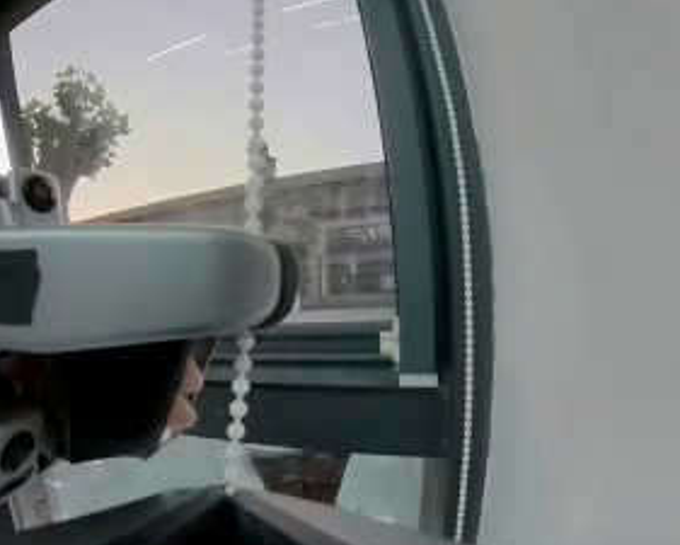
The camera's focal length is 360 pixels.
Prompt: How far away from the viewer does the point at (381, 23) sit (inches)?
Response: 12.8 inches.

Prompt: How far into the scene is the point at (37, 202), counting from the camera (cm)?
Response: 11.0 centimeters.

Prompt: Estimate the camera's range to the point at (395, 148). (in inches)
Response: 12.7 inches.

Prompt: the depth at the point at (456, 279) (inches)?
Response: 11.5 inches.

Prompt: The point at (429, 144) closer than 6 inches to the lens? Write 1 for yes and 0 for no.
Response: 0

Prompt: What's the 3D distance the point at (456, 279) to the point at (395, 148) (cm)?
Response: 12.2 centimeters.

